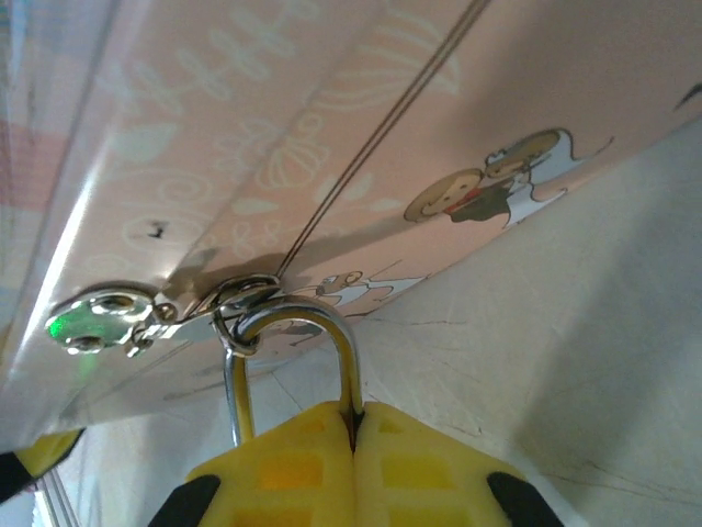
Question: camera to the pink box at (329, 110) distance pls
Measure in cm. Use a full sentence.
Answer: From the viewpoint of this photo, the pink box at (329, 110) is 5 cm away.

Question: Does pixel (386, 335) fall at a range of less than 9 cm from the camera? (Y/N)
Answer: N.

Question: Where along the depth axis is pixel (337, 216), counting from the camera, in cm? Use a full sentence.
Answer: Pixel (337, 216) is at a depth of 7 cm.

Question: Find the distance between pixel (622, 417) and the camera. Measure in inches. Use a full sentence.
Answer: Seen from the camera, pixel (622, 417) lies at a depth of 3 in.

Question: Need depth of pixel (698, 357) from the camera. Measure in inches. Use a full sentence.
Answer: Pixel (698, 357) lies at roughly 3 in from the camera.

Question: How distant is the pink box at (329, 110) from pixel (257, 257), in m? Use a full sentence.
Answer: The direct distance between pixel (257, 257) and the pink box at (329, 110) works out to 0.03 m.

